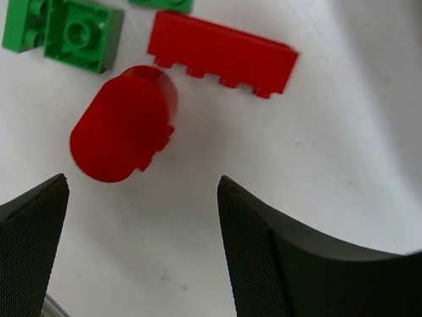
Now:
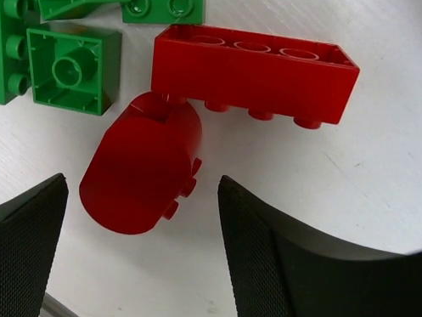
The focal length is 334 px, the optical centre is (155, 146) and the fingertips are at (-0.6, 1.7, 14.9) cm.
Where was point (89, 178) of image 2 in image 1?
[82, 125]
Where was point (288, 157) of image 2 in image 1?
[243, 130]
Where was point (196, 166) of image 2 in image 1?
[170, 131]
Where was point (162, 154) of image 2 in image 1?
[147, 109]
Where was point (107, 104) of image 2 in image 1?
[104, 68]
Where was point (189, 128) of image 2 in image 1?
[170, 94]
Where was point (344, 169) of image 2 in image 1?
[284, 143]
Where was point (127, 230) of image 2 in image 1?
[106, 178]
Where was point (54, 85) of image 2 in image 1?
[62, 46]
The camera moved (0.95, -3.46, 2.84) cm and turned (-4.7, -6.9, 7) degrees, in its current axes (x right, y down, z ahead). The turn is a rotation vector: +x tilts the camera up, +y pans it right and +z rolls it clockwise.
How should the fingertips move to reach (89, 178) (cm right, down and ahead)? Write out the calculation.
Match in image 1: (82, 125)
Lens distortion: small
Without the rotation = (82, 125) rotated by (4.7, 6.9, -7) degrees = (119, 105)
Disparity in y = 105 − 178 = -73 px
Pixels from centre = 105 − 146 = -41 px
Depth = (focal length × move down − pixels from centre × move ahead) ÷ disparity = (334 × (-3.46) − (-41) × 2.84) ÷ (-73) = (-1155.64 − (-116.44)) ÷ (-73) = -1039.2 ÷ (-73) = 14.2 cm
Right of the camera = (x − centre x) × depth ÷ focal length = (89 − 155) × 14.2 ÷ 334 = -2.8 cm
Down from the camera = (y − centre y) × depth ÷ focal length = (178 − 146) × 14.2 ÷ 334 = 1.4 cm
Offset = (right, down, depth) − fingertips = (-2.8, 1.4, 14.2) − (-0.6, 1.7, 14.9) = (-2.2, -0.3, -0.7) cm
Between the fingers? maybe
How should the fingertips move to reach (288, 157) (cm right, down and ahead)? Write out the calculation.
Match in image 1: (243, 130)
Lens distortion: small
Without the rotation = (243, 130) rotated by (4.7, 6.9, -7) degrees = (284, 87)
Disparity in y = 87 − 157 = -70 px
Pixels from centre = 87 − 146 = -59 px
Depth = (focal length × move down − pixels from centre × move ahead) ÷ disparity = (334 × (-3.46) − (-59) × 2.84) ÷ (-70) = (-1155.64 − (-167.56)) ÷ (-70) = -988.08 ÷ (-70) = 14.1 cm
Right of the camera = (x − centre x) × depth ÷ focal length = (288 − 155) × 14.1 ÷ 334 = 5.6 cm
Down from the camera = (y − centre y) × depth ÷ focal length = (157 − 146) × 14.1 ÷ 334 = 0.5 cm
Offset = (right, down, depth) − fingertips = (5.6, 0.5, 14.1) − (-0.6, 1.7, 14.9) = (6.2, -1.2, -0.8) cm
Between the fingers? no
